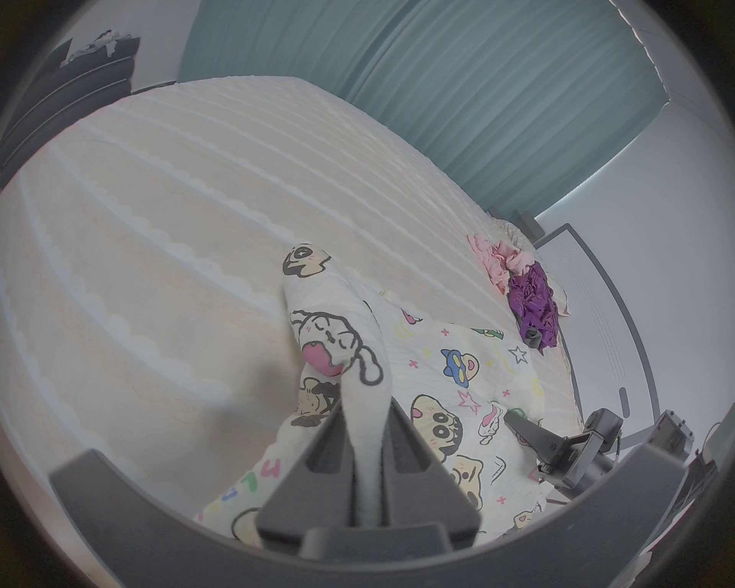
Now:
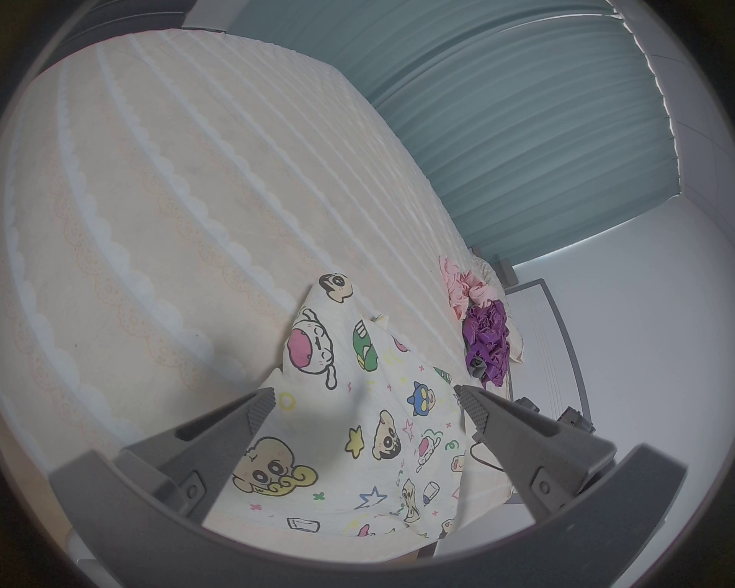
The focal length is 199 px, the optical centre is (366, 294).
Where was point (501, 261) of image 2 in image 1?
[522, 216]
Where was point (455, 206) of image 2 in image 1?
[461, 174]
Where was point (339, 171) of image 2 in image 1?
[352, 186]
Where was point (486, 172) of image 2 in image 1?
[481, 131]
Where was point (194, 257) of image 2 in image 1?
[259, 341]
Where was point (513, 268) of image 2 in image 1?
[536, 219]
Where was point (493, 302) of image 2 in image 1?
[531, 267]
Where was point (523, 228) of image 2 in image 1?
[534, 176]
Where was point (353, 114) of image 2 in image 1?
[336, 118]
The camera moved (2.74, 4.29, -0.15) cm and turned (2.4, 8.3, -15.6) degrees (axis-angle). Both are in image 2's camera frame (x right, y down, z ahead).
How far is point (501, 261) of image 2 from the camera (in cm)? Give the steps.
Match in image 1: (522, 216)
Lens distortion: too large to triangulate
Depth ≈ 161.9 cm
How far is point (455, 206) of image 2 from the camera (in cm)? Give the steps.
Match in image 1: (461, 174)
Lens distortion: too large to triangulate
Depth ≈ 142.0 cm
